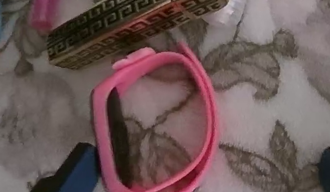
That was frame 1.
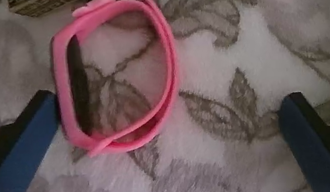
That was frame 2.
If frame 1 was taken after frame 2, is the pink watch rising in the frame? No.
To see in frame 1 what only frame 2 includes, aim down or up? Down.
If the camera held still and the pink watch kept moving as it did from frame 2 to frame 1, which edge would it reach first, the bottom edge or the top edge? The bottom edge.
